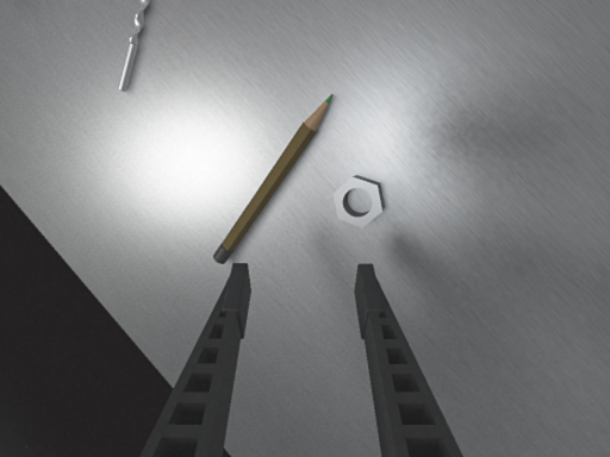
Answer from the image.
<question>fingers to the pencil how far
(Unit: centimeters) Round it. Digits only.</question>
<answer>9</answer>
<question>Is the closest approach of the TCP's axis to the nut within 1 cm? (yes/no)</question>
<answer>No</answer>
<question>Which side of the fingers is the spot at pixel (383, 262) on, and how far over in centimeters? Round it.</question>
<answer>right by 5</answer>
<question>How far must the arm move sideways so the gripper is aligned with the drill bit in centimeters? Round it.</question>
<answer>left by 11</answer>
